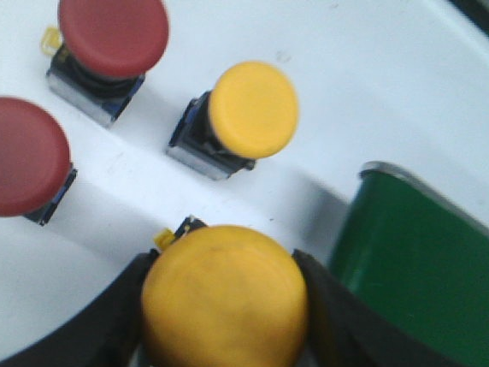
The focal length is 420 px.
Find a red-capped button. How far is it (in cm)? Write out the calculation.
Location: (116, 38)
Edge pixels: (64, 39), (167, 39)
Span in pixels = 167 - 64 = 103 px
Physical span ≈ 3.6 cm
Distance from the camera = focal length · physical span / span in pixels = 420 · 3.6 / 103 = 14.7 cm
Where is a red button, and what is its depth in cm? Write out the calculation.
Location: (8, 147)
Edge pixels: (9, 97), (9, 216)
Span in pixels = 216 - 97 = 119 px
Physical span ≈ 3.8 cm
Distance from the camera = focal length · physical span / span in pixels = 420 · 3.8 / 119 = 13.4 cm
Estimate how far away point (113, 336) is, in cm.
7.9
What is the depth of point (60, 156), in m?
0.140
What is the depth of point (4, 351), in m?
0.194
